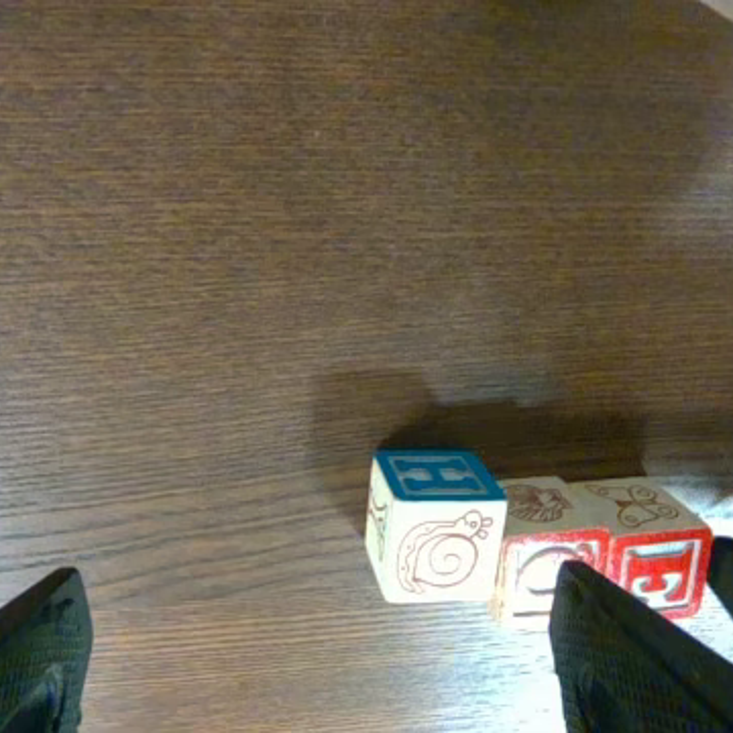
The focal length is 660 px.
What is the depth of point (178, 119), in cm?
16.1
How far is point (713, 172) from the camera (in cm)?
18.2
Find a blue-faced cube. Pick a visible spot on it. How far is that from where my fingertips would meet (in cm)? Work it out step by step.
Where the fingertips would meet: at (318, 602), depth ≈ 9.5 cm
Blue-faced cube: at (434, 528), depth ≈ 16.8 cm
Forward = object depth - fingertip depth = 16.8 - 9.5 = 7.3 cm
Right of the fingertips ≈ 2.9 cm
Down from the fingertips ≈ 0.7 cm
Distance = sqrt(forward^2 + right^2 + down^2) = sqrt(7.3^2 + 2.9^2 + 0.7^2) = 7.9 cm
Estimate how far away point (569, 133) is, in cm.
17.3
